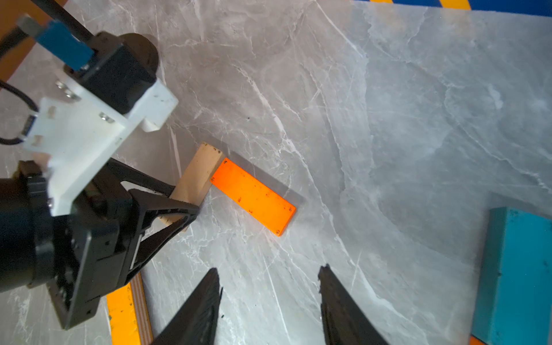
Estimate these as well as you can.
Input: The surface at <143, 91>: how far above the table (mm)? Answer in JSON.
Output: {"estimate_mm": 112}
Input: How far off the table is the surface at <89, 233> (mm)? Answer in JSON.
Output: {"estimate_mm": 111}
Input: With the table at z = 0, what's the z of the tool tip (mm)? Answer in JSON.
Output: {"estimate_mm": 88}
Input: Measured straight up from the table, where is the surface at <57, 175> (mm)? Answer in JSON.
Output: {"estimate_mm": 116}
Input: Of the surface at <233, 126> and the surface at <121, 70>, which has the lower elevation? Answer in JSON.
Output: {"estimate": "surface at <233, 126>"}
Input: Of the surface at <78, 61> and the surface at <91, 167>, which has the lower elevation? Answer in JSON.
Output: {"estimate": "surface at <91, 167>"}
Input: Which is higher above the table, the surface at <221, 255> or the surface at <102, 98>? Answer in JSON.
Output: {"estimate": "surface at <102, 98>"}
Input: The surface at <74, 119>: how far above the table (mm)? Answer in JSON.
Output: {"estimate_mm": 123}
